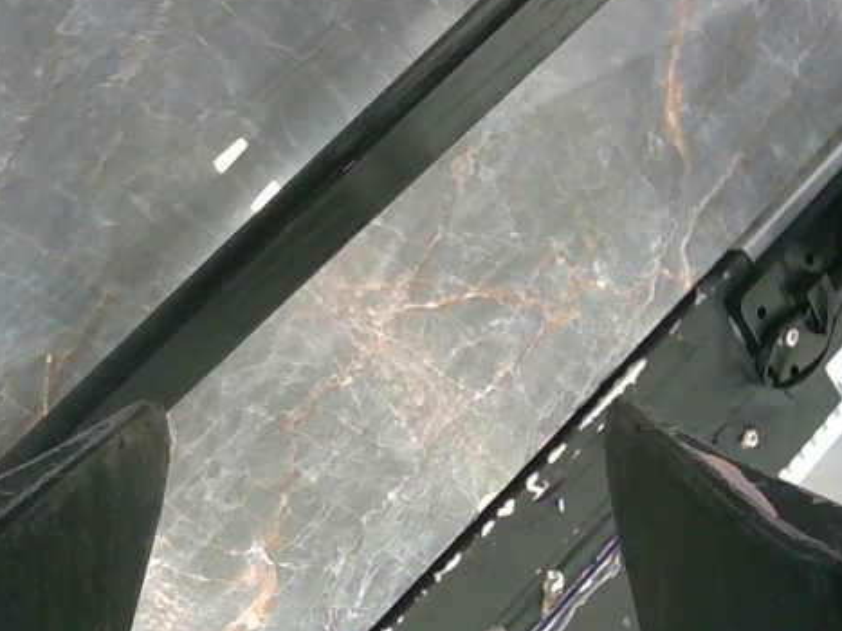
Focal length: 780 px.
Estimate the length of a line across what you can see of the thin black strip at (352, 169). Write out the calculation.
True span ≈ 3.2 cm
Edges: (328, 144), (386, 206)
Span in pixels = sqrt((386 - 328)^2 + (206 - 144)^2) = 85 px
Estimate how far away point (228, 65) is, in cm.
27.4
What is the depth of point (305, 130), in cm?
28.8
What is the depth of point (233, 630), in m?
0.302
